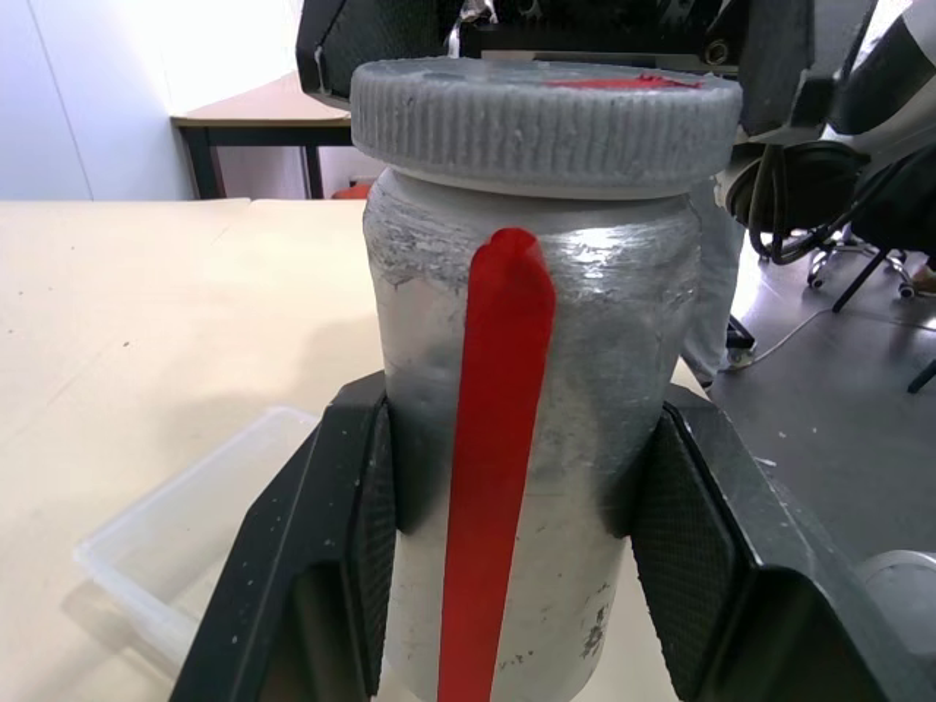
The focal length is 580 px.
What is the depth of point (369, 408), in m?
0.080
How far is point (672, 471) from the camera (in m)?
0.075
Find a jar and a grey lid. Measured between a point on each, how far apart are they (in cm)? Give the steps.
Jar: pixel (582, 157), depth ~ 5.9 cm
Grey lid: pixel (521, 127), depth ~ 5.9 cm
Offset in the image plane ~ 0.7 cm
Depth offset = 5.9 - 5.9 = 0.0 cm
Straight-line distance = sqrt(offset in the image plane**2 + depth offset**2) = sqrt(0.7**2 + 0.0**2) = 0.7 cm
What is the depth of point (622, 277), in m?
0.065
